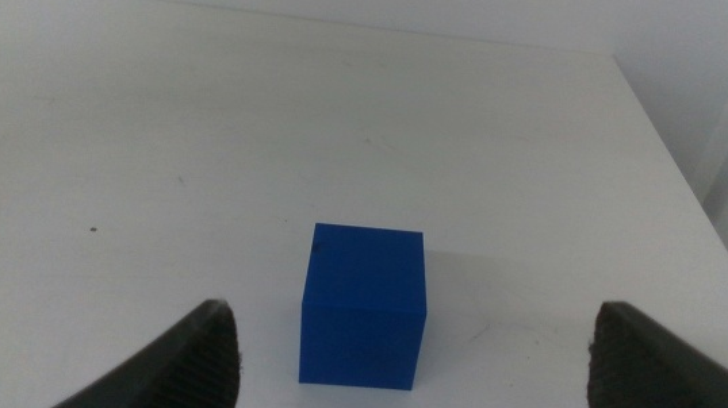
Query: Determine the length of the blue cube at (363, 303). Tell me briefly.
Result: Around 2.7 inches, longest side.
Query: What's the camera's distance to the blue cube at (363, 303)? Tell me briefly.
Result: It's roughly 9.4 inches from the lens.
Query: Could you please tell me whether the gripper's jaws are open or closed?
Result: They are open
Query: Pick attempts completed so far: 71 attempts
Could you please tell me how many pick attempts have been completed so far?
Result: 71 attempts
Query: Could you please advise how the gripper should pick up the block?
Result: Grip it gently by opposite sides
Query: Please work out how wide the blue cube at (363, 303) is. Tell me briefly.
Result: 1.9 inches, roughly.
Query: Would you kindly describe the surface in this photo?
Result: It is a plain, pale surface with a few small dark marks.
